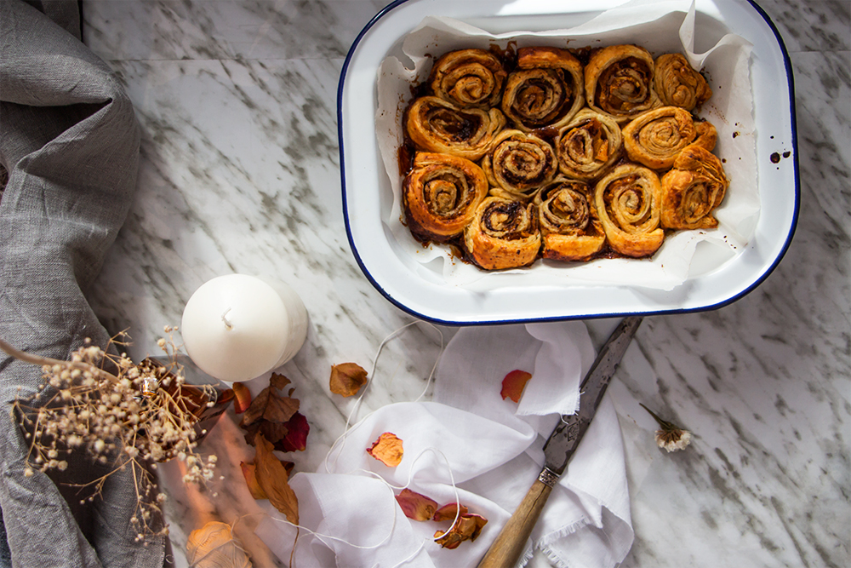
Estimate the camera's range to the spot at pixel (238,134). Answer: around 57.2 cm
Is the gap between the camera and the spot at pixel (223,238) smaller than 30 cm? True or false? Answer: false
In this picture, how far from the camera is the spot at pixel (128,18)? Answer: around 57.5 cm
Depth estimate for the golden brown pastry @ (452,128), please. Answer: around 52.8 cm
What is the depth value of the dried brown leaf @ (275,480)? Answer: around 55.1 cm
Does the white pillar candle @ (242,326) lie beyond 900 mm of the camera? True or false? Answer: false
